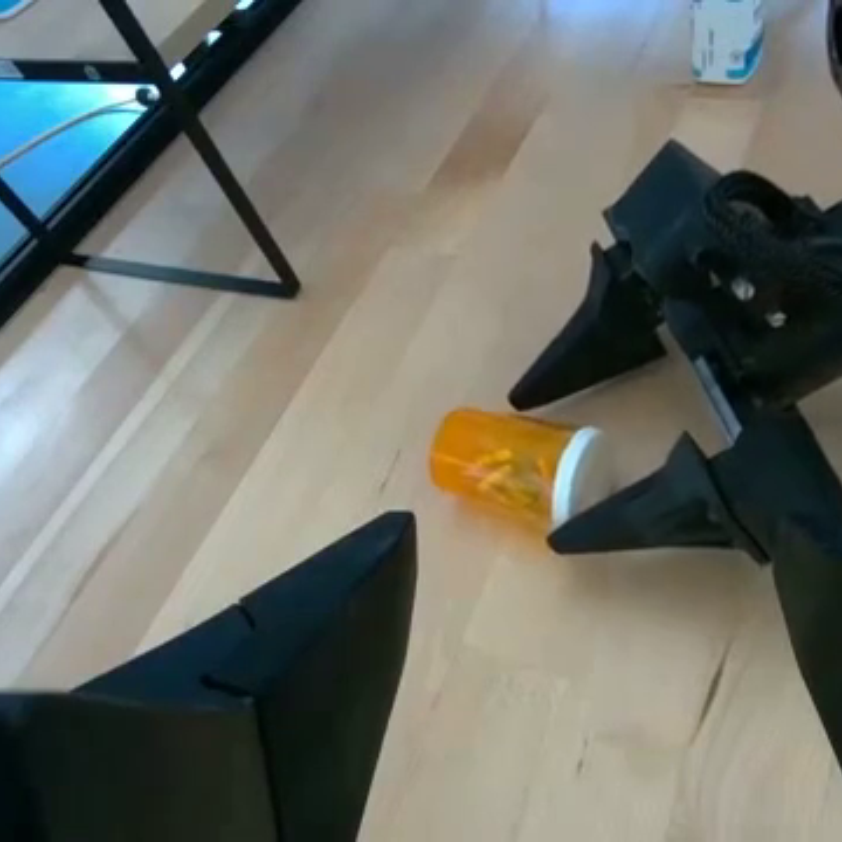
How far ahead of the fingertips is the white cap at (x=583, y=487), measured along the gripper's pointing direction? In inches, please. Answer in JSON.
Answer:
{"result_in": 6.9}
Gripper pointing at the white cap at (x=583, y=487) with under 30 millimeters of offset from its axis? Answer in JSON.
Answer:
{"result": false}
